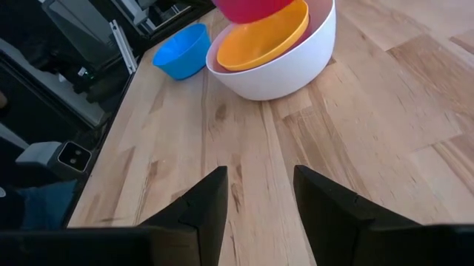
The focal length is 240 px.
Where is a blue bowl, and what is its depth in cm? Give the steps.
Pixel: (180, 56)
Endpoints: (164, 71), (207, 35)
Size in pixels = √((207 - 164)² + (71 - 35)²) = 56 px
Physical size ≈ 9.7 cm
Distance = focal length × physical size / size in pixels = 240 × 9.7 / 56 = 41.6 cm
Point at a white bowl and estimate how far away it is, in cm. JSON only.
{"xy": [269, 81], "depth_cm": 24.8}
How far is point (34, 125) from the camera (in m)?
1.894
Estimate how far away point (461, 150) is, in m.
0.161
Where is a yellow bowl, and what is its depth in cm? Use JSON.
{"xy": [259, 40], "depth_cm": 33.3}
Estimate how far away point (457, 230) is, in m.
0.035
